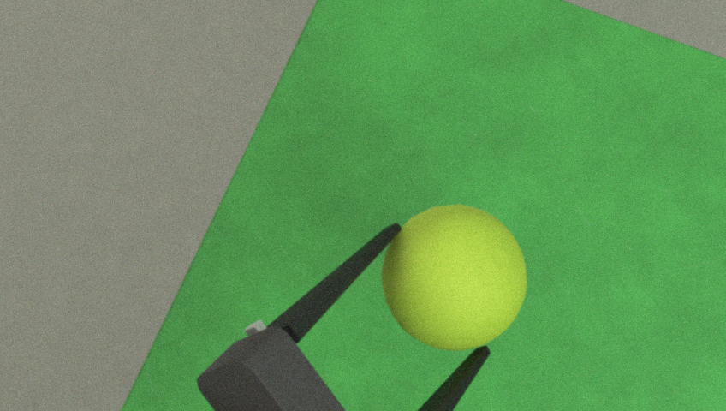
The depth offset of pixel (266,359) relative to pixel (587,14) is -31.9 cm.
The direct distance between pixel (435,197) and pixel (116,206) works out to 96.4 cm.
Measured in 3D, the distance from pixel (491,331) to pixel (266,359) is 15.1 cm.
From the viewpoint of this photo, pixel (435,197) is 101.2 cm away.
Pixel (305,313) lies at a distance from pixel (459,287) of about 9.4 cm.
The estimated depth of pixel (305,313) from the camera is 77.2 cm.
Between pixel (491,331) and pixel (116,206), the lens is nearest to pixel (491,331).
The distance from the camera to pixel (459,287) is 82.1 cm.
